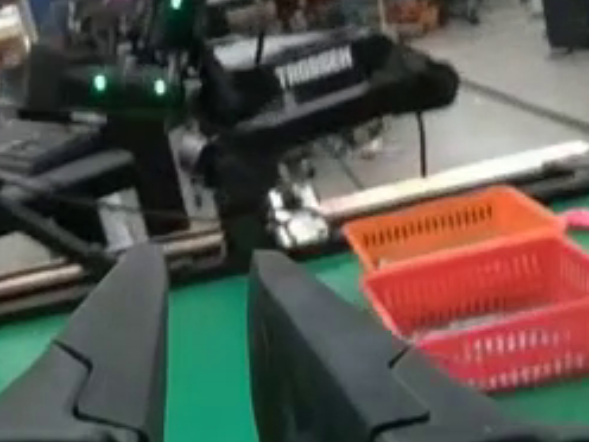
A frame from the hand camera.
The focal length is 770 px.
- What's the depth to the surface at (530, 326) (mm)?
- Estimated at 536 mm.
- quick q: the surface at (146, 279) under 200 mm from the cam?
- yes
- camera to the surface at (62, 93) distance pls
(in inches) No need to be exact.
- It's about 27 in away.
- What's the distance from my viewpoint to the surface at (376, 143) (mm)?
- Looks like 3721 mm.
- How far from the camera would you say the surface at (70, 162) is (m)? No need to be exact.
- Estimated at 1.15 m.
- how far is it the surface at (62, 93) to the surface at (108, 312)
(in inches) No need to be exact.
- roughly 26 in
